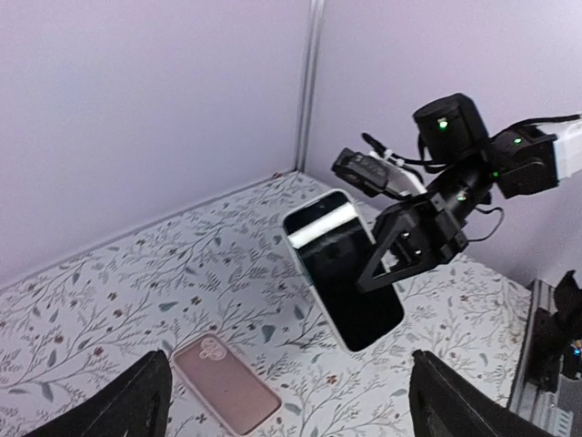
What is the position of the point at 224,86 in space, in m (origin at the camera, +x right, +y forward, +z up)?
(-0.141, 0.636, 0.283)

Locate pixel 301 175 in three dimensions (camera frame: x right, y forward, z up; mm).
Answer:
(38, 883, 111)

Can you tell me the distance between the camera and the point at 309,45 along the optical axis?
2.490 feet

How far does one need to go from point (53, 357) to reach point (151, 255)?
261 mm

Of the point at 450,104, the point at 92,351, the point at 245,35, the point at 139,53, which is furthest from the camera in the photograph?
the point at 245,35

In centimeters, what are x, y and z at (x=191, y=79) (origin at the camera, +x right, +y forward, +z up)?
(-19.7, 57.2, 27.4)

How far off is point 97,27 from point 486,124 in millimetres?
766

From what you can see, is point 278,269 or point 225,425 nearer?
point 225,425

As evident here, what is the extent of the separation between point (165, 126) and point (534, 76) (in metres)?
0.752

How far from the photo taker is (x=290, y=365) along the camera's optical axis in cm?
37.9

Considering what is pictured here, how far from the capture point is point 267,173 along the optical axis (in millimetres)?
864

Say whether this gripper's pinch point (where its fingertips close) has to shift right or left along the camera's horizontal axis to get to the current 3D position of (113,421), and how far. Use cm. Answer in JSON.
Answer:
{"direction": "left", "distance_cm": 4.4}

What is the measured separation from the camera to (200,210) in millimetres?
677

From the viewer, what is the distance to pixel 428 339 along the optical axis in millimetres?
426

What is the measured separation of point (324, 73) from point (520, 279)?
736 mm

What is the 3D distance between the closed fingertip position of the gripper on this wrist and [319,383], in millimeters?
314

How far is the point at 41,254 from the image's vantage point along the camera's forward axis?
45.8cm

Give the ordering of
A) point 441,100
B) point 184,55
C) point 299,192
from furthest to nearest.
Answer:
point 299,192, point 184,55, point 441,100

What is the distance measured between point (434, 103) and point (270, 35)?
0.517 metres

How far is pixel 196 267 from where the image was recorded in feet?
1.720

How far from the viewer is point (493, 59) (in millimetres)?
485

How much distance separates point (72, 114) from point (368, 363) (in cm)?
61.1

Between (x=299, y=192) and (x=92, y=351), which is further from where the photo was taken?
(x=299, y=192)

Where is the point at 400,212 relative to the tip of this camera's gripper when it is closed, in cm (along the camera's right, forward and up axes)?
(10.3, 18.0, 5.3)

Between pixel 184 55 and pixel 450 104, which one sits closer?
pixel 450 104

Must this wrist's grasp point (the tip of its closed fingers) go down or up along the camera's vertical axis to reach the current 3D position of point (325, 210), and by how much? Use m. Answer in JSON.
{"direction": "up", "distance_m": 0.055}

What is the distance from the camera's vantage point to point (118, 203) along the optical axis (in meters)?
0.559
